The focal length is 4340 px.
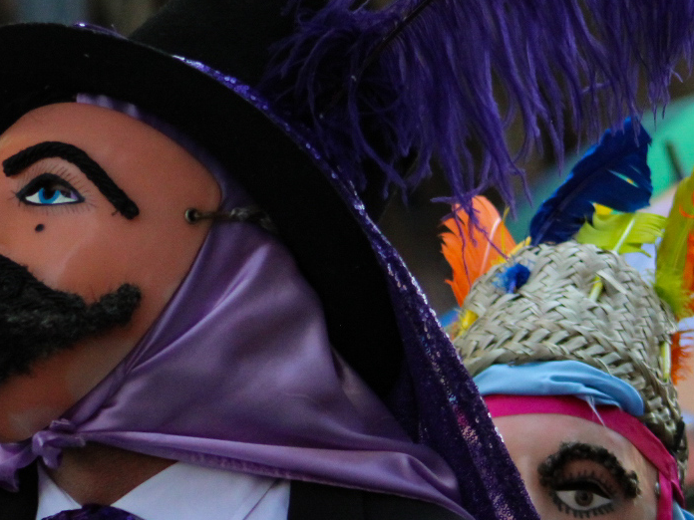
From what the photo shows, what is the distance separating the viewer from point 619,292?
6.13 m

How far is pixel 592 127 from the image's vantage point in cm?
528

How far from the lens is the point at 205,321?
14.6 ft

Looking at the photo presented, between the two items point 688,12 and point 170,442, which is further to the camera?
point 688,12

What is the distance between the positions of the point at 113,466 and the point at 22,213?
284 millimetres

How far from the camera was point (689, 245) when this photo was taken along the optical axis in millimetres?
6362

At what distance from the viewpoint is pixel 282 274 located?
4622mm

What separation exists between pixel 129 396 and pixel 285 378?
177 mm

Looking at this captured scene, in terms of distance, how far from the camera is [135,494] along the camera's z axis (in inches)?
174

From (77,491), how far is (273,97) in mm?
547

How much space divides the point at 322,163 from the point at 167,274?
21cm

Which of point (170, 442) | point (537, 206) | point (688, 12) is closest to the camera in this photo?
point (170, 442)

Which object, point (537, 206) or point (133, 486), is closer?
point (133, 486)

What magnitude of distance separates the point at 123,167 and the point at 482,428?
47 centimetres

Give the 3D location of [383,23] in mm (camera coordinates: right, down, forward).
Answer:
(41, -267, 4898)

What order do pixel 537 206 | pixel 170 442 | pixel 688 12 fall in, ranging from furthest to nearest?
pixel 537 206
pixel 688 12
pixel 170 442

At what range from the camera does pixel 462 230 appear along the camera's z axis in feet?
21.9

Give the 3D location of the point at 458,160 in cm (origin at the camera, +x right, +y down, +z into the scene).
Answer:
(13, -11, 498)

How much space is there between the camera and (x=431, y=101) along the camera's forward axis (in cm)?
493

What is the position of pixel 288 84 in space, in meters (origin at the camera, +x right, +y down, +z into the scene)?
(-0.06, -0.20, 4.83)

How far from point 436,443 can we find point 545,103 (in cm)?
69

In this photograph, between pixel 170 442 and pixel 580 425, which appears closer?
pixel 170 442

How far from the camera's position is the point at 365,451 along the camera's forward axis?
4488 mm
